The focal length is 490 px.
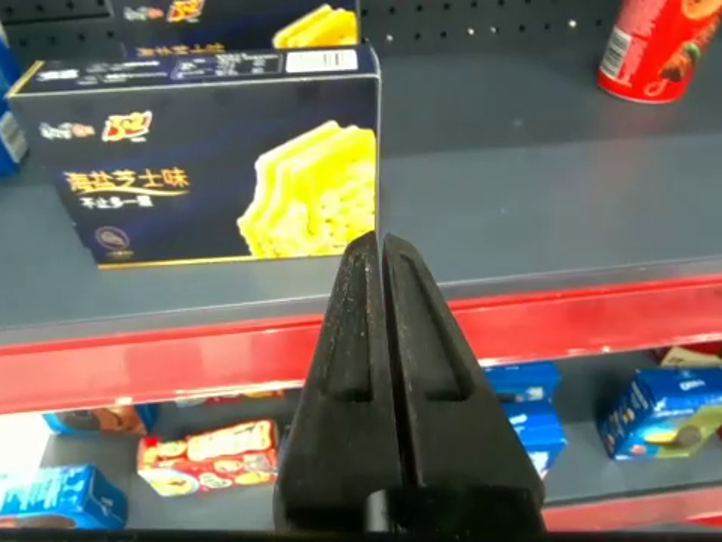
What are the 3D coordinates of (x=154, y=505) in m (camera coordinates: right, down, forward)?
(-0.259, 0.293, 0.594)

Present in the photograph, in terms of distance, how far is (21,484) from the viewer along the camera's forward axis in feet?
1.705

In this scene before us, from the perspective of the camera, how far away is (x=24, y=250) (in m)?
0.267

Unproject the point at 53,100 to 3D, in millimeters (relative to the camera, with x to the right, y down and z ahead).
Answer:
(-127, -70, 195)

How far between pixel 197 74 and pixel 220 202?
0.061 meters

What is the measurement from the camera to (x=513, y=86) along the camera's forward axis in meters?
0.412

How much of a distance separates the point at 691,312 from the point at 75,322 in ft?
1.065

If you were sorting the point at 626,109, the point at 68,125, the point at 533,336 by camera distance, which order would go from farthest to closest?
the point at 626,109 → the point at 533,336 → the point at 68,125

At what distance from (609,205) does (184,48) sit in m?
0.289

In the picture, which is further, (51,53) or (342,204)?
(51,53)

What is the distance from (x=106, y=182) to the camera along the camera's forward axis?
0.225 m

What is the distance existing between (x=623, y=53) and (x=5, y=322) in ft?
1.470

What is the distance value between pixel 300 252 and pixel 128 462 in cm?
52.1

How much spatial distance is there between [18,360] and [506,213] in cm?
27.4

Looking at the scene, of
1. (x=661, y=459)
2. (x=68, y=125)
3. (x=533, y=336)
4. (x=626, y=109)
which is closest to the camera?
(x=68, y=125)

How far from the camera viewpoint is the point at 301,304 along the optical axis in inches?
9.76

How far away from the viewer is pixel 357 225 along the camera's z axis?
0.850 feet

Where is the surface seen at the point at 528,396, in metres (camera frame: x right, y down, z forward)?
(0.180, 0.135, 0.533)

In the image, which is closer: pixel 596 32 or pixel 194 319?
pixel 194 319

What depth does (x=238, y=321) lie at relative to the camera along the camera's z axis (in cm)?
24.6

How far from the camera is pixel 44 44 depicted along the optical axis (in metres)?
0.410

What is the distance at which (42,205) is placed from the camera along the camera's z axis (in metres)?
0.295

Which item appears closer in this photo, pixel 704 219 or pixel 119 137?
pixel 119 137
